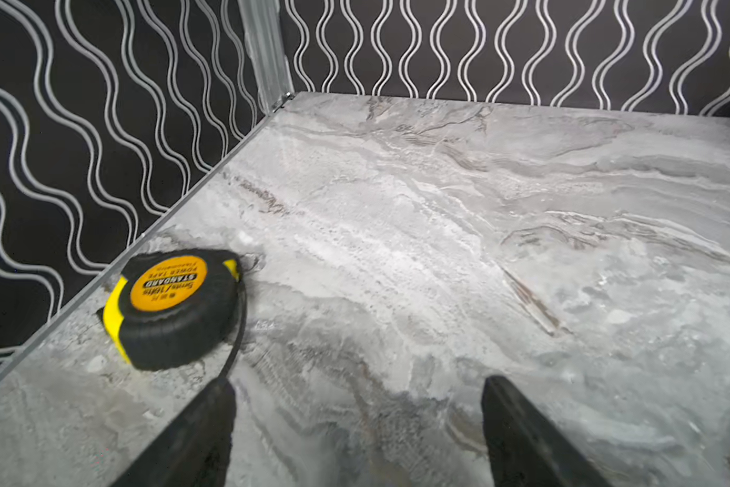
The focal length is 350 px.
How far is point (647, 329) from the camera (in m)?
0.20
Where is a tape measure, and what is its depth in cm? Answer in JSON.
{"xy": [173, 311], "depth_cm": 18.4}
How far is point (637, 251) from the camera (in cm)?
24.8
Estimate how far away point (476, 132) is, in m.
0.40
